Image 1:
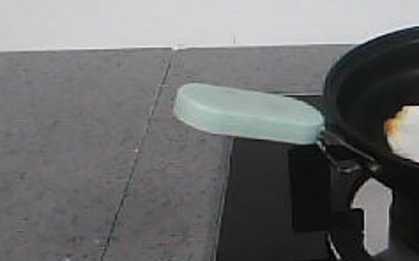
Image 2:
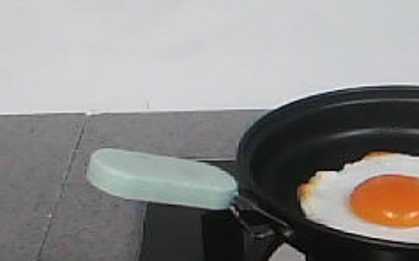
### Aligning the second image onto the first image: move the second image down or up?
up

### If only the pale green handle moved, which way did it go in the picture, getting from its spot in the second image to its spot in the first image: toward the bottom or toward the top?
toward the top

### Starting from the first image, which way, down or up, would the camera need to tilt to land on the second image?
up

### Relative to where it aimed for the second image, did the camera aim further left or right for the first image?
left

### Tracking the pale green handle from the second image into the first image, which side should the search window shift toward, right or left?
right

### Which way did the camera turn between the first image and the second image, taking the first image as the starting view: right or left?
right

